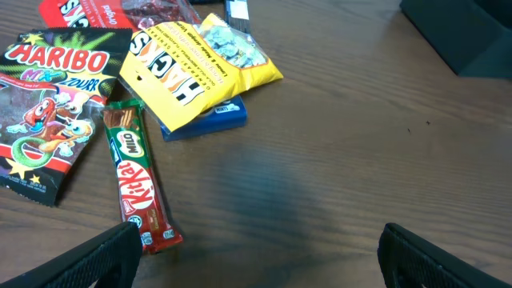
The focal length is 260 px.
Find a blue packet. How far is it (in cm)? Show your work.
Pixel: (225, 117)
Edge pixels: (163, 137), (245, 109)
Size in pixels = sqrt((245 - 163)^2 + (137 - 109)^2) = 87 px
Actual size: about 7.7 cm
Distance from the camera = focal length * actual size / size in pixels = 260 * 7.7 / 87 = 23.0 cm
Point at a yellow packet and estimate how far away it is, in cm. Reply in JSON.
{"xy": [193, 65], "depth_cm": 21.8}
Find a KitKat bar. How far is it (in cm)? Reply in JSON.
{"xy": [142, 211], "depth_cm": 17.6}
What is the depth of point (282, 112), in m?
0.28
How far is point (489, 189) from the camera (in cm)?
28.1
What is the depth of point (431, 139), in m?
0.31
